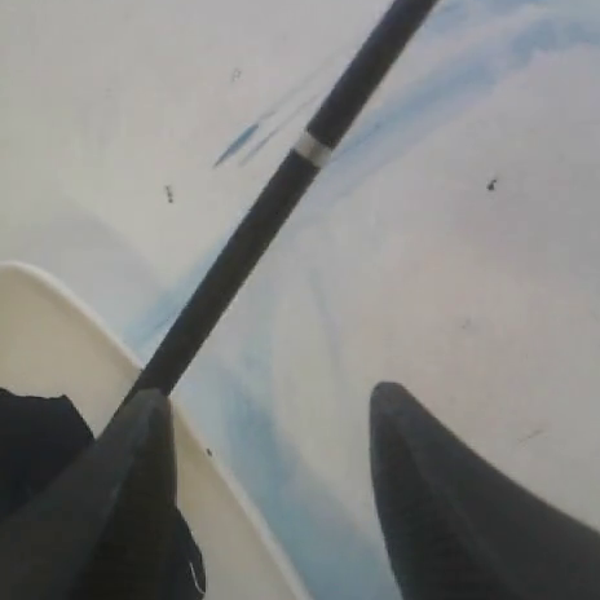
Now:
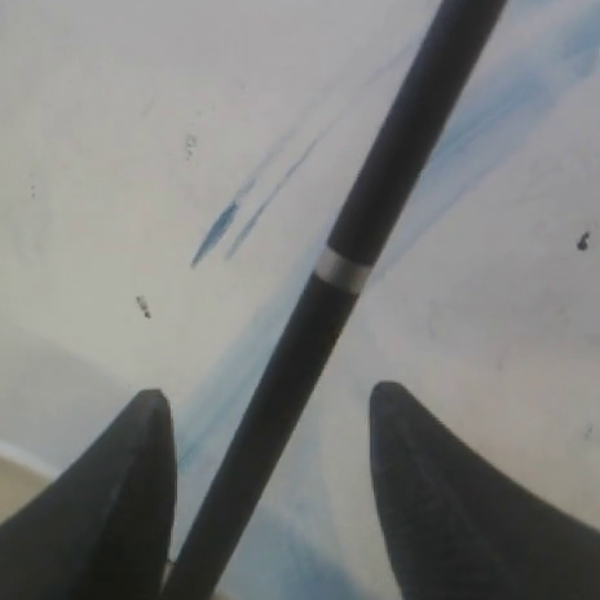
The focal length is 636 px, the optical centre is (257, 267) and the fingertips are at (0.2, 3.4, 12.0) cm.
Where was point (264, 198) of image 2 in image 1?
[278, 124]
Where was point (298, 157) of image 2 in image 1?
[310, 96]
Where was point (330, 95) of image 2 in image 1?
[342, 54]
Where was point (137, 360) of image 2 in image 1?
[154, 234]
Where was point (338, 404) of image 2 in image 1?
[295, 283]
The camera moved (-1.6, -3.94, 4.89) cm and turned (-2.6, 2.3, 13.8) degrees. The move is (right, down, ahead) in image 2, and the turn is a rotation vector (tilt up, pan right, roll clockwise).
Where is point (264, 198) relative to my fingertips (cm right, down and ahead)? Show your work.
In image 1: (278, 124)
Lens distortion: small
Corrected for the turn = (278, 124) rotated by (2.6, -2.3, -13.8) degrees = (214, 96)
Disparity in y = 96 − 198 = -102 px
Pixels from centre = 96 − 267 = -171 px
Depth = (focal length × move down − pixels from centre × move ahead) ÷ disparity = (636 × (-3.94) − (-171) × 4.89) ÷ (-102) = (-2505.84 − (-836.19)) ÷ (-102) = -1669.65 ÷ (-102) = 16.4 cm
Right of the camera = (x − centre x) × depth ÷ focal length = (264 − 257) × 16.4 ÷ 636 = 0.2 cm
Down from the camera = (y − centre y) × depth ÷ focal length = (198 − 267) × 16.4 ÷ 636 = -1.8 cm
Offset = (right, down, depth) − fingertips = (0.2, -1.8, 16.4) − (0.2, 3.4, 12.0) = (0.0, -5.2, 4.4) cm
Is that point where the fingertips would close? no
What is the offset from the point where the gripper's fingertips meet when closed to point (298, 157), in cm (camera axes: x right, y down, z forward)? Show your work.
In image 1: (310, 96)
Lens distortion: small
Corrected for the turn = (310, 96) rotated by (2.6, -2.3, -13.8) degrees = (239, 60)
Disparity in y = 60 − 157 = -97 px
Pixels from centre = 60 − 267 = -207 px
Depth = (focal length × move down − pixels from centre × move ahead) ÷ disparity = (636 × (-3.94) − (-207) × 4.89) ÷ (-97) = (-2505.84 − (-1012.23)) ÷ (-97) = -1493.61 ÷ (-97) = 15.4 cm
Right of the camera = (x − centre x) × depth ÷ focal length = (298 − 257) × 15.4 ÷ 636 = 1.0 cm
Down from the camera = (y − centre y) × depth ÷ focal length = (157 − 267) × 15.4 ÷ 636 = -2.7 cm
Offset = (right, down, depth) − fingertips = (1.0, -2.7, 15.4) − (0.2, 3.4, 12.0) = (0.8, -6.1, 3.4) cm
Is that point where the fingertips would close? no
